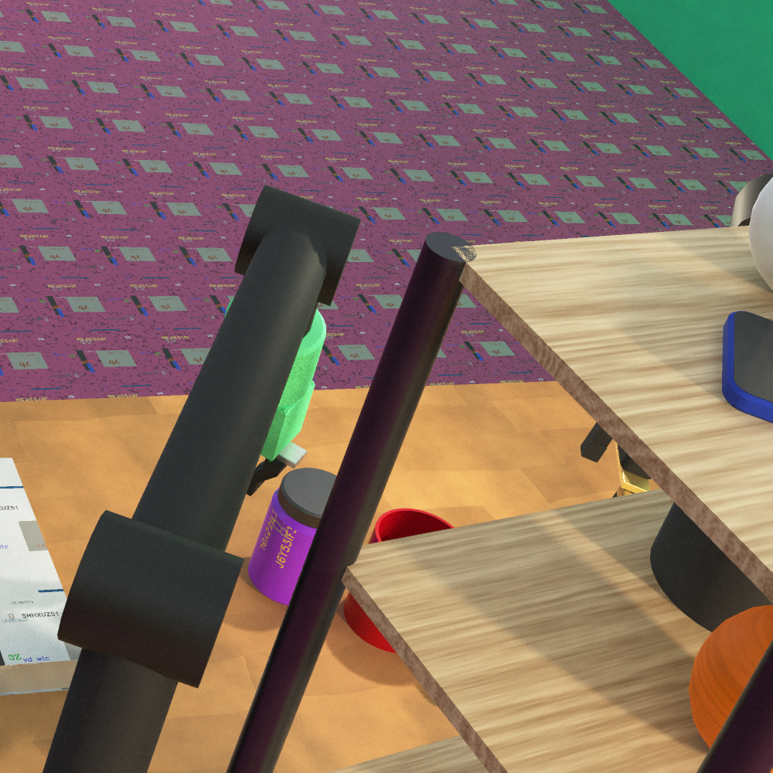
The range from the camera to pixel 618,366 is 0.69 m.
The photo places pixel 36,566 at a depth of 1.44 m.
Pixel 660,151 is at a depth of 4.88 m.
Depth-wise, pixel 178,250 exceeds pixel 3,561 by 2.28 m.
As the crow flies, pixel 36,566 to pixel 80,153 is 2.58 m.
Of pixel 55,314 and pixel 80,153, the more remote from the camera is pixel 80,153.
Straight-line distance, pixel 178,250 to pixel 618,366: 3.08 m.
